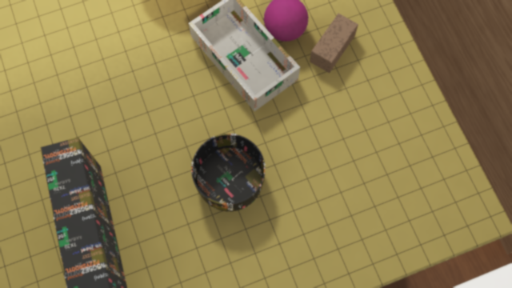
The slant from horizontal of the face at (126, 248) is 0 deg.
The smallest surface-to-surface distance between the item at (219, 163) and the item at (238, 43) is 5 centimeters.
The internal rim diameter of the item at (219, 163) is 8 centimeters.
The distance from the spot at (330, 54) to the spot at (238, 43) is 12 centimeters.
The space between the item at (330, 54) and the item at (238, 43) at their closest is 3 centimeters.
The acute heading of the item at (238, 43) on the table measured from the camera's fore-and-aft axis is 37 deg.
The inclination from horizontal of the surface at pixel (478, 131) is 90 deg.
